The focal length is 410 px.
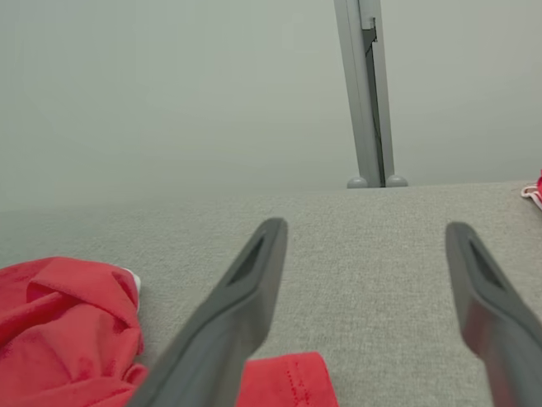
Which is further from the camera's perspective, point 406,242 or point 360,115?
point 360,115

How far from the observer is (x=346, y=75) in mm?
644

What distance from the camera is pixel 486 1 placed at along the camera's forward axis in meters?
0.517

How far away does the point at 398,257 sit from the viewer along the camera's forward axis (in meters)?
0.284

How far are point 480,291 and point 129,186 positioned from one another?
907mm

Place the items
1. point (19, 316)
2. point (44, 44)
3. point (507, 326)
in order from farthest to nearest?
1. point (44, 44)
2. point (19, 316)
3. point (507, 326)

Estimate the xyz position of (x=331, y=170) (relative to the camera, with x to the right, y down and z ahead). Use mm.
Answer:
(109, -61, 736)

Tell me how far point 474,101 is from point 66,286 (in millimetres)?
579

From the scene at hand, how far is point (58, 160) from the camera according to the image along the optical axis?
0.947 metres

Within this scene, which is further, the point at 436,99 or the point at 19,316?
the point at 436,99

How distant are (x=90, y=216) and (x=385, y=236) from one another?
1.150 ft

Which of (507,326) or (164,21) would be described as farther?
(164,21)

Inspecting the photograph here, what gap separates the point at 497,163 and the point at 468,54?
0.189m

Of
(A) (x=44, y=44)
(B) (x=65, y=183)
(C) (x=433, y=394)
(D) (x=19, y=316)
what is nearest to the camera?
(C) (x=433, y=394)

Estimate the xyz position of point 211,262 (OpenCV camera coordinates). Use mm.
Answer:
(-45, 47, 338)

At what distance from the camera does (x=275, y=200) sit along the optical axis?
441 millimetres

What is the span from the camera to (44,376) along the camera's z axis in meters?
0.219

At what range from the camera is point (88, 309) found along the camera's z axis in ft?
0.850

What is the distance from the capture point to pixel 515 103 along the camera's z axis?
56.5 cm

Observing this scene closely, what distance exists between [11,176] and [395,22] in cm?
88.1

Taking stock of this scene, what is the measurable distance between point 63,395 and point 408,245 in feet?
0.732

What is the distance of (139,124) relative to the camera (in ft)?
2.727

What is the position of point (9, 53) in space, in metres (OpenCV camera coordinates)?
(-0.466, -0.273, 0.851)
